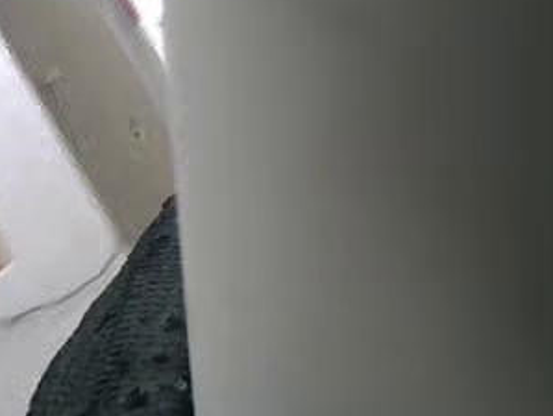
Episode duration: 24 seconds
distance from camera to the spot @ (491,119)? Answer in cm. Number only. 5
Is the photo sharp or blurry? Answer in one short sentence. The photo is blurry, with little fine detail.
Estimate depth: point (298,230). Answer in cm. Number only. 6
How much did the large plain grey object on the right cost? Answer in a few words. Can't tell from the photo.
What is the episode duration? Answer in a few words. 24 seconds
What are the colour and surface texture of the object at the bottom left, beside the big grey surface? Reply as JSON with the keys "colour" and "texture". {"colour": "dark grey-green", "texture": "bumpy"}
